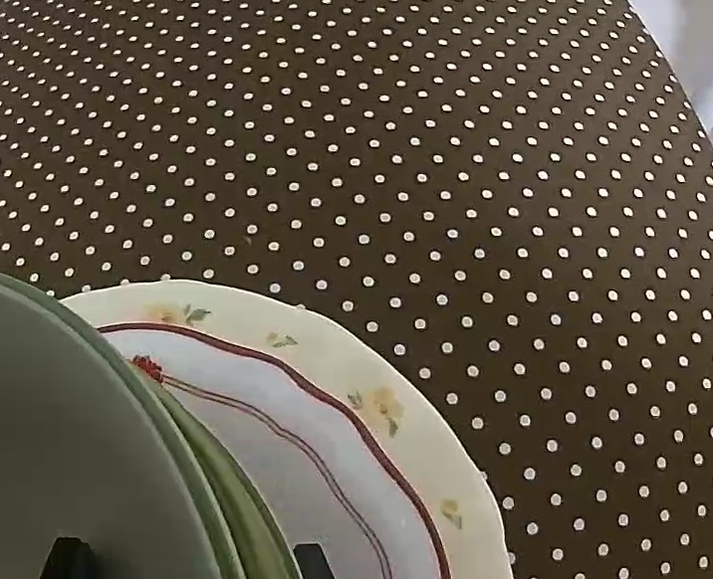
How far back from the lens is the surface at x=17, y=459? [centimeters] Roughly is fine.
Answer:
10 cm
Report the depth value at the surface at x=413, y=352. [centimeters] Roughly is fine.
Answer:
20 cm
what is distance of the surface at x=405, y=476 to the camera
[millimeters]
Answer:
136 mm
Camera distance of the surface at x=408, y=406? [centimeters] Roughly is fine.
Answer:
15 cm
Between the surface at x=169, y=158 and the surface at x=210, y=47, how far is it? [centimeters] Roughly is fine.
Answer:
7 cm
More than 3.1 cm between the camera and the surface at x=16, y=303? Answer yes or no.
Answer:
yes
